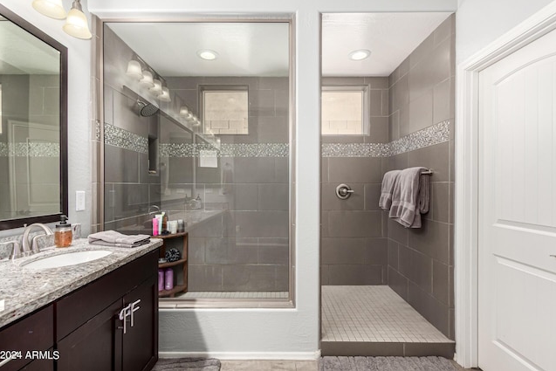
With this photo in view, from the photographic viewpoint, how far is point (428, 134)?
92.2 inches

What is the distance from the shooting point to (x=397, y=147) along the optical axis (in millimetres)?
2965

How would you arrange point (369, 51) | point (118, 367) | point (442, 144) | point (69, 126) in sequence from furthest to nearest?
point (369, 51) > point (442, 144) > point (69, 126) > point (118, 367)

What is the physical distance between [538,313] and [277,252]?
1513 mm

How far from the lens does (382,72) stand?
308 centimetres

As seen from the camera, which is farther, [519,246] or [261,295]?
[261,295]

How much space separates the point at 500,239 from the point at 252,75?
1.96 meters

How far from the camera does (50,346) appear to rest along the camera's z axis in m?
0.97

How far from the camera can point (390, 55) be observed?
2.70m

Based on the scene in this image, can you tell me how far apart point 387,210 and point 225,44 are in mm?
2188

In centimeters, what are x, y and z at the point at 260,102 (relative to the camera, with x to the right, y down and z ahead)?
(-13, -63, 224)

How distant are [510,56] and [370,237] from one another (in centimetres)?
208

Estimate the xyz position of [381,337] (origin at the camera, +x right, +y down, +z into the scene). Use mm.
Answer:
(731, 1070, 2073)

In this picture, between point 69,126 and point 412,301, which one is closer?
point 69,126

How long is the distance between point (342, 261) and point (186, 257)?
1.72 metres

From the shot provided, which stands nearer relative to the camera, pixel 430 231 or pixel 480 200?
pixel 480 200

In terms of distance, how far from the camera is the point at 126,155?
2221 mm

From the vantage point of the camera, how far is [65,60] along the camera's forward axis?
1.78 metres

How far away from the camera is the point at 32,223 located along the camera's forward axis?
154 cm

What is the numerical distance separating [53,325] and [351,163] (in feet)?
9.15

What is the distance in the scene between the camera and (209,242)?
2.33 meters

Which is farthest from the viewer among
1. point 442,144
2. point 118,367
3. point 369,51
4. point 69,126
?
point 369,51

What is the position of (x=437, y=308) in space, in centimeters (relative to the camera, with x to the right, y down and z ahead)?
(118, 91, 218)
